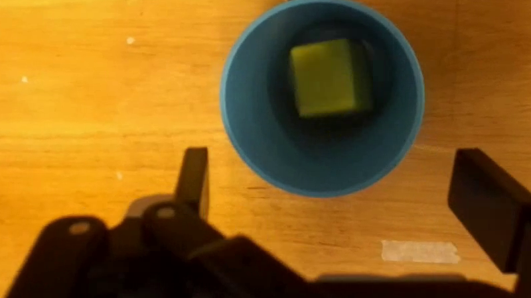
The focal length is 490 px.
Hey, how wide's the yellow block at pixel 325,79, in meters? roughly 0.043 meters
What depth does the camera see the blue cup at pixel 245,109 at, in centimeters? 20.4 centimeters, roughly.
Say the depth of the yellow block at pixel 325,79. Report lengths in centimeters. Around 23.2 centimeters.
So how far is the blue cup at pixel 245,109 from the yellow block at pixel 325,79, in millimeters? Around 50 millimeters.
